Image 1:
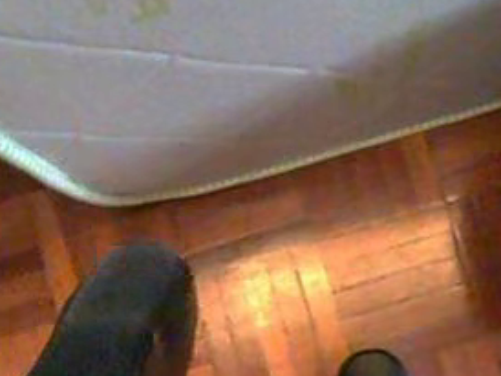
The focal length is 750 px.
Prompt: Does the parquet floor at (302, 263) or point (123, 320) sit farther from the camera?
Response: the parquet floor at (302, 263)

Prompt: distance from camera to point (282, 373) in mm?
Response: about 663 mm

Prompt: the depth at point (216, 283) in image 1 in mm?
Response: about 686 mm

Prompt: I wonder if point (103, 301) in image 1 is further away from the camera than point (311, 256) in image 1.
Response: no

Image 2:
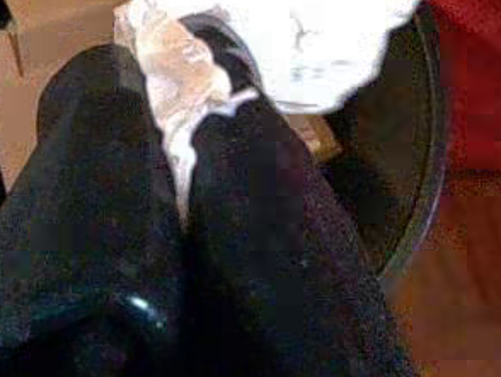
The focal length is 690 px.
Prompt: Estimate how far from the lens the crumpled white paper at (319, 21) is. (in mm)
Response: about 110 mm

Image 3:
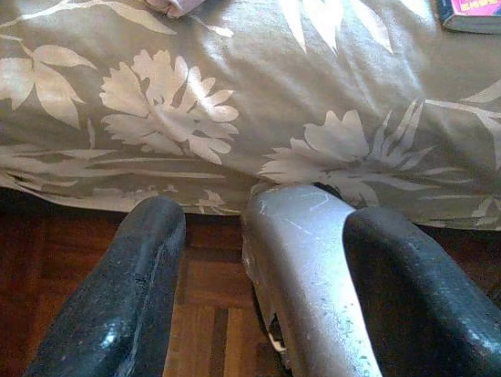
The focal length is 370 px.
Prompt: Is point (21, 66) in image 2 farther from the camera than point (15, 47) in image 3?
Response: yes

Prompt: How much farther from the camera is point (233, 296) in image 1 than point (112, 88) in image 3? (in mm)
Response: 412 mm

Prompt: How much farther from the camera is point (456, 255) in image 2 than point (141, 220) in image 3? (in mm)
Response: 552 mm

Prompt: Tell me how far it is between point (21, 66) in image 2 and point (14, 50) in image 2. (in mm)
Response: about 10 mm

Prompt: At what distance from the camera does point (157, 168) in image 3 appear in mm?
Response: about 346 mm

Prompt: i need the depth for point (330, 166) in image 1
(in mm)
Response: about 702 mm

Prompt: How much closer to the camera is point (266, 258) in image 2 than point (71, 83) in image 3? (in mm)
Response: 207 mm

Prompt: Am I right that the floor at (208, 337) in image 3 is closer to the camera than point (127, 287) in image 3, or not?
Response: no

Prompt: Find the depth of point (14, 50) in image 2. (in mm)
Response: about 402 mm

